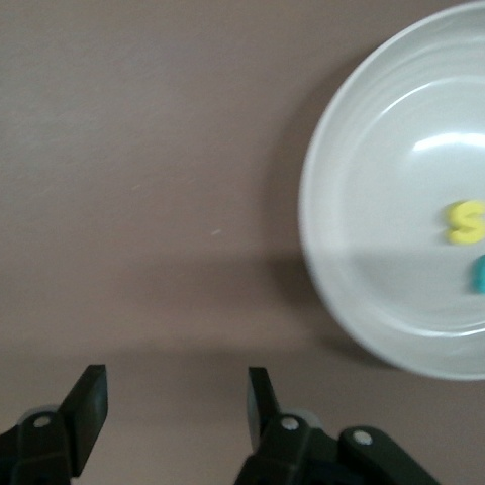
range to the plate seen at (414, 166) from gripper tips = 176 mm
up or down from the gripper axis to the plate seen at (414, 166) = up
